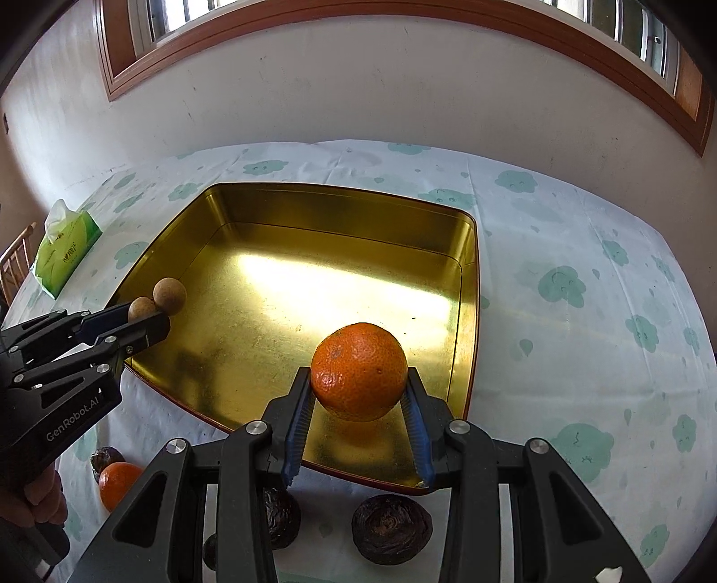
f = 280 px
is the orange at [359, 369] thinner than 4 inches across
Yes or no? yes
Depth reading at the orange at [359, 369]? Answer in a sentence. That's 3.8 inches.
